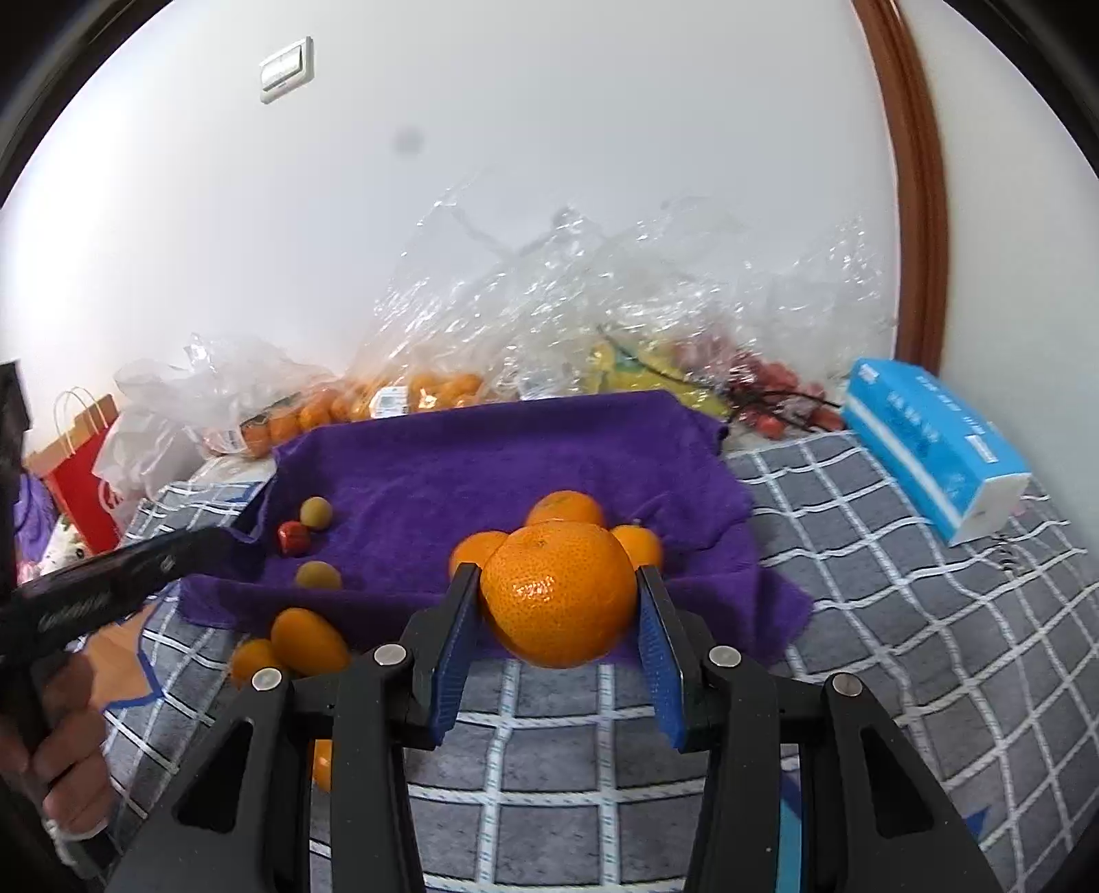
1. Estimate the distance from the camera to the purple towel. Don't use digits.
Thirty-two centimetres
2. How far is the checked blanket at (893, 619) from where the picture was taken? Don't use digits.
Fifteen centimetres
3. Determine the physical width of the large mandarin. Don't use digits.
Four centimetres
4. How long would a straight line from the checked blanket to the purple towel at (481, 468) be? Don't use digits.
Twenty-nine centimetres
5. Give me the depth of the large mandarin. Don't use digits.
Ten centimetres
